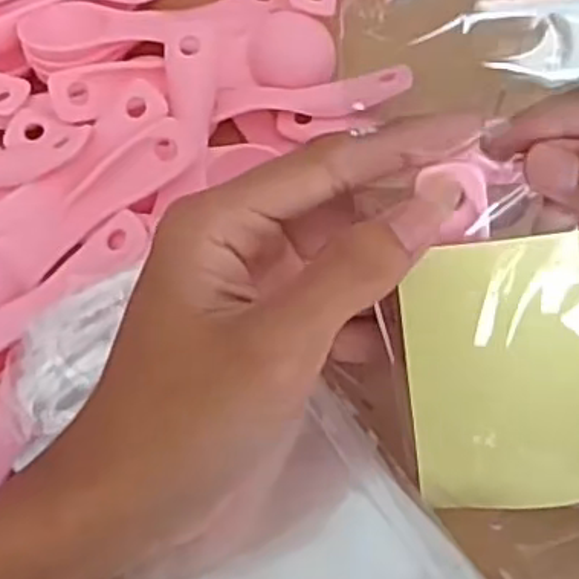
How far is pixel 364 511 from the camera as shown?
265 millimetres

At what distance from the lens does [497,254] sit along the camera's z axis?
0.237m

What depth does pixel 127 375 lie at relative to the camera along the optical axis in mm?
230

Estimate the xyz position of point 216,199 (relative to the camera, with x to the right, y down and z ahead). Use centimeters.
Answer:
(-1.9, -2.4, 23.4)

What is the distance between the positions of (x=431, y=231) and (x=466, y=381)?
0.165 feet

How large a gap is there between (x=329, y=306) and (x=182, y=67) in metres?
0.154

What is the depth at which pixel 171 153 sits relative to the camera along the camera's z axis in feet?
1.029

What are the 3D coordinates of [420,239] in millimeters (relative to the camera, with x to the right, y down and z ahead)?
(36, -14, 229)

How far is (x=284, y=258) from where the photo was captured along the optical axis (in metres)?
0.249

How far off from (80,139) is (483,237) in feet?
0.522

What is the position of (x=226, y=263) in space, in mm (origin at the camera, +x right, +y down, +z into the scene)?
(-16, -7, 231)

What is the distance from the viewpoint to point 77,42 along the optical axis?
1.179ft

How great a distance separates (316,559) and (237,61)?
0.193 meters

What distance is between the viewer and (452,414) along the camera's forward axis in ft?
0.836

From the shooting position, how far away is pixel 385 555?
258 millimetres

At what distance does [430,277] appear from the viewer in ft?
0.785
